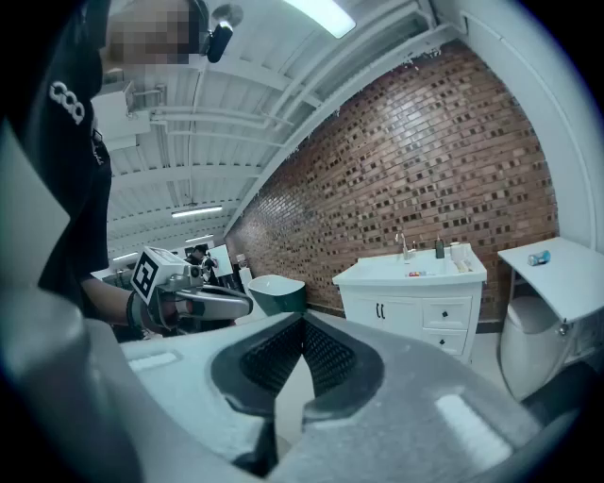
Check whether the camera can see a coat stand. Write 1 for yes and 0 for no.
0
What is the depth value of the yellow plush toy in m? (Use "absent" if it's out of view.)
absent
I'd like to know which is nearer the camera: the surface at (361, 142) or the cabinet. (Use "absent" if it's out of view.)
the cabinet
